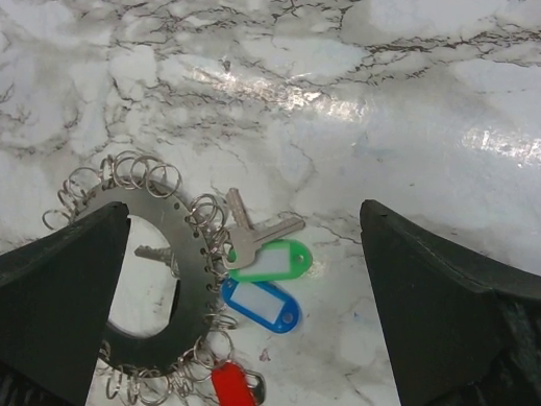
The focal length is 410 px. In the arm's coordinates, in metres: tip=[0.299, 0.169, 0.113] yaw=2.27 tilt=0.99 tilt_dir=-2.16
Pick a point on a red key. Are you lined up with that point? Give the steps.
Red key: at (228, 379)
Spot straight below the gripper: (313, 200)
Error right in the picture: about -0.056 m
Error up in the picture: about -0.112 m
Picture right, in the arm's axes = (cos(yaw), sin(yaw)) = (cos(2.27), sin(2.27)) = (-0.644, 0.765)
Picture up, in the arm's axes = (-sin(yaw), cos(yaw)) = (-0.765, -0.644)
Move = error right * picture right + error up * picture up = -0.056 * (-0.644, 0.765) + (-0.112) * (-0.765, -0.644) = (0.122, 0.029) m
Target = tip + move = (0.299, 0.169) + (0.122, 0.029) = (0.421, 0.198) m
Distance to move = sqrt(0.122^2 + 0.029^2) = 0.125 m
Lined up (within 0.02 m)? 0.125 >= 0.02, so no
